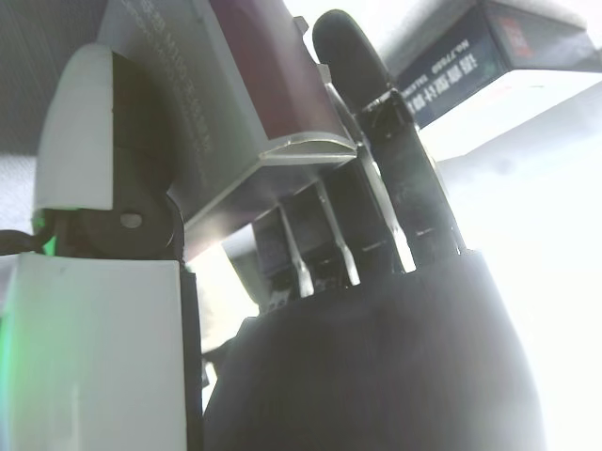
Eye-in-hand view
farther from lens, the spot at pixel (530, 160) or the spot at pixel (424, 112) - The spot at pixel (530, 160).
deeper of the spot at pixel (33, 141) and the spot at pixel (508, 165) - The spot at pixel (508, 165).
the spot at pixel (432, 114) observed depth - 18.3 centimeters.
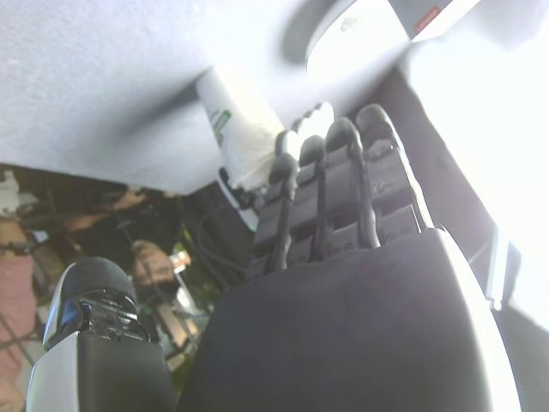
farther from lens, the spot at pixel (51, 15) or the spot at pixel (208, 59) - The spot at pixel (208, 59).
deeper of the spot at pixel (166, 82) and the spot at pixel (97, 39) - The spot at pixel (166, 82).
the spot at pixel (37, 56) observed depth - 20.1 centimeters.
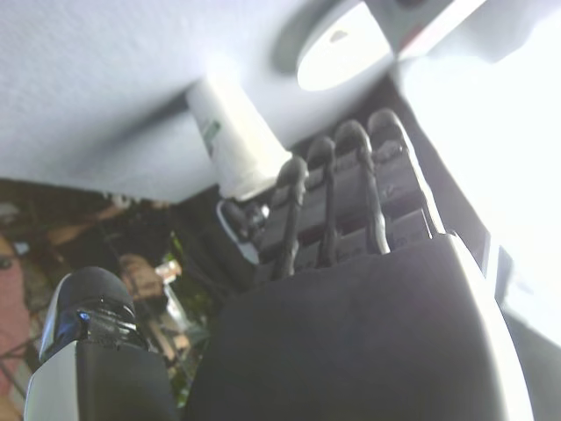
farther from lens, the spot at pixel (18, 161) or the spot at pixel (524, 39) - The spot at pixel (524, 39).
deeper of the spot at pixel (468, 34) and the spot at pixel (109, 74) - The spot at pixel (468, 34).
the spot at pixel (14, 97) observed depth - 23.9 centimeters.
